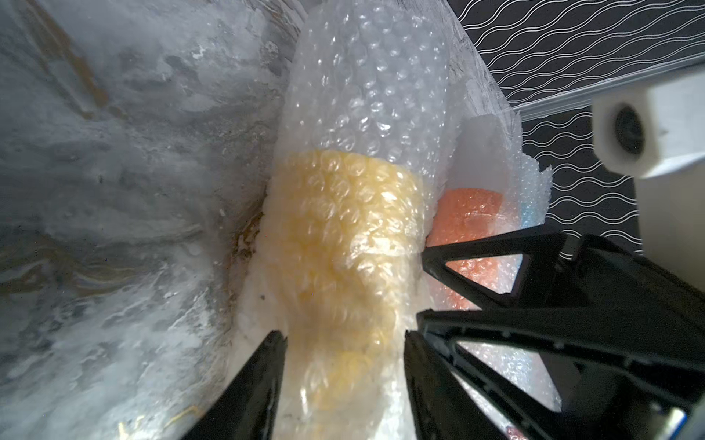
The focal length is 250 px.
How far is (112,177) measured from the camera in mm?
108

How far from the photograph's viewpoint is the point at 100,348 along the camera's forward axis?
0.340 feet

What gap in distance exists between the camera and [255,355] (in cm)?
8.0

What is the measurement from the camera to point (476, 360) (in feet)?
0.402

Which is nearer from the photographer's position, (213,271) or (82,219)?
(82,219)

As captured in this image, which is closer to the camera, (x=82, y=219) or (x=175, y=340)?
(x=82, y=219)

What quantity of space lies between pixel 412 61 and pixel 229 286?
0.148 meters

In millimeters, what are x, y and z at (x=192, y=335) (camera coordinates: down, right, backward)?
(60, -80, -127)

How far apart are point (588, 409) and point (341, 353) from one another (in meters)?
0.101

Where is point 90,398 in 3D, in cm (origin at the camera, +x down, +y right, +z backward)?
(7.2, -10.6, -10.1)

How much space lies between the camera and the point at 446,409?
6.1 centimetres

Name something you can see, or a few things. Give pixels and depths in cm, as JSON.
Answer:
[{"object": "yellow tube", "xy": [343, 248], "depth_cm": 11.7}]

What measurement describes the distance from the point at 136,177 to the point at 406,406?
162mm

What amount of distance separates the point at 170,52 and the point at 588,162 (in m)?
0.904

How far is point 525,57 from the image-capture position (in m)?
0.560

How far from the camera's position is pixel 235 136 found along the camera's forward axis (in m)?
0.145

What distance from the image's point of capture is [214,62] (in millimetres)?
138
